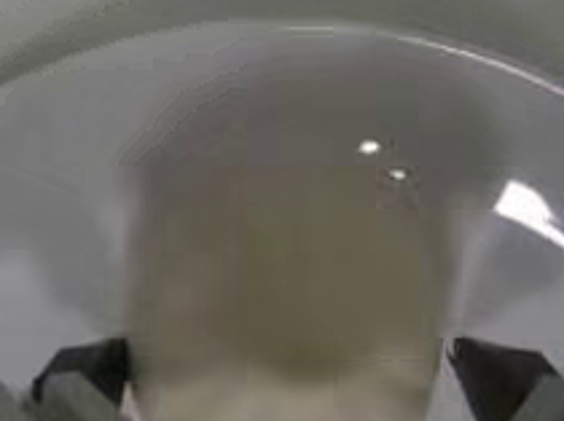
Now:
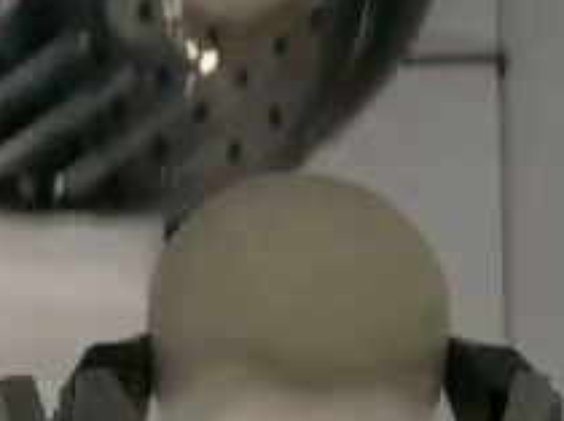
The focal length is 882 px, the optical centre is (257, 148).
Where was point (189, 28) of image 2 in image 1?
out of view
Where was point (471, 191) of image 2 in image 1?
out of view
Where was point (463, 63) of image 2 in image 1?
out of view
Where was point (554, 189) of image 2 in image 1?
out of view
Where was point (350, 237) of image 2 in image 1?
moved
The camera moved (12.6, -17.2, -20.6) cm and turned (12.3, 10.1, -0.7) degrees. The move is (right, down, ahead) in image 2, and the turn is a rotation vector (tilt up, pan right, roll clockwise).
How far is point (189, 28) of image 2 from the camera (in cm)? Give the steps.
In image 1: out of view, so can't triangulate
Depth by eye ≈ 39.2 cm
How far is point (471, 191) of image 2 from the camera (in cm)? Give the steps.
In image 1: out of view, so can't triangulate
Depth by eye ≈ 56.4 cm
